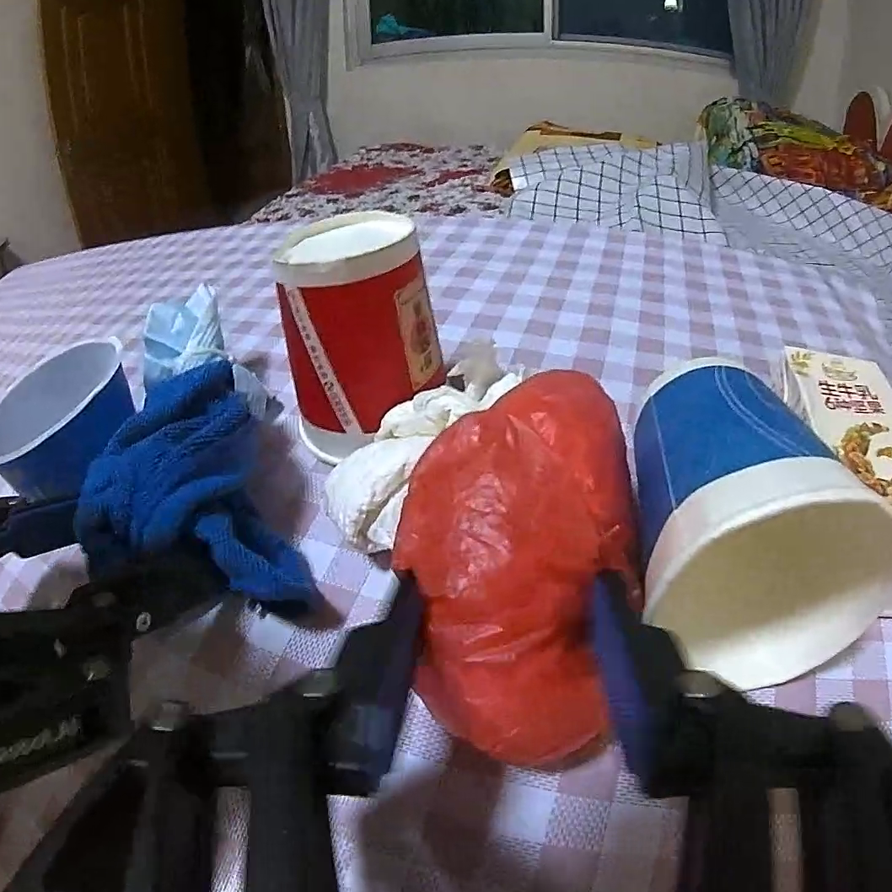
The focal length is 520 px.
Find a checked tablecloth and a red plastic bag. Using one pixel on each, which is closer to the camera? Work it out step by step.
Checked tablecloth: at (667, 308), depth: about 28.1 cm
Red plastic bag: at (515, 544), depth: about 11.0 cm
Compare the depths: 11.0 < 28.1
Closer: red plastic bag
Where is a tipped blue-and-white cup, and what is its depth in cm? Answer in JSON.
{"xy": [751, 512], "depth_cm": 9.1}
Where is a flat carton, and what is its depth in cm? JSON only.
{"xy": [871, 452], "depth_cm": 14.5}
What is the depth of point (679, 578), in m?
0.104
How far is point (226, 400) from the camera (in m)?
0.170
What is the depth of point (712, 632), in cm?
11.9
